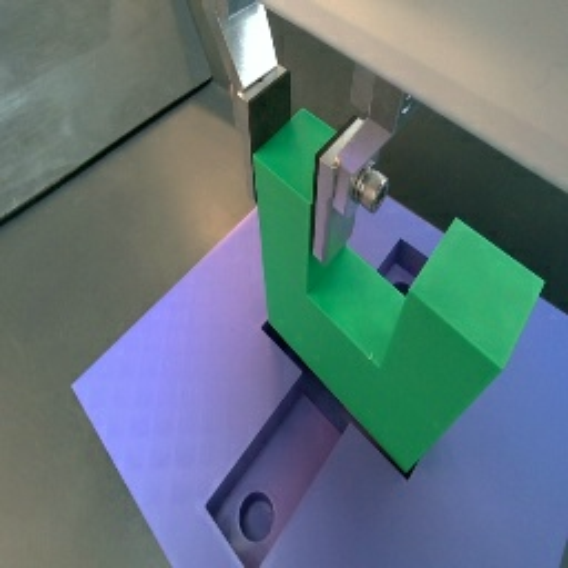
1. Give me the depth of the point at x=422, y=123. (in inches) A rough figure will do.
About 12 inches.
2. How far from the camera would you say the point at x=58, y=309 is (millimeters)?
Maybe 298 millimeters.
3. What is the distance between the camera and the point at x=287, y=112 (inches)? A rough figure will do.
Its depth is about 6 inches.
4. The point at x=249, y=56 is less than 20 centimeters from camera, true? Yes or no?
Yes.
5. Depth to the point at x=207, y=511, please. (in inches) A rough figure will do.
The depth is 7 inches.
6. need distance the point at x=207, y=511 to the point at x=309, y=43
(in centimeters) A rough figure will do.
It's about 34 centimeters.
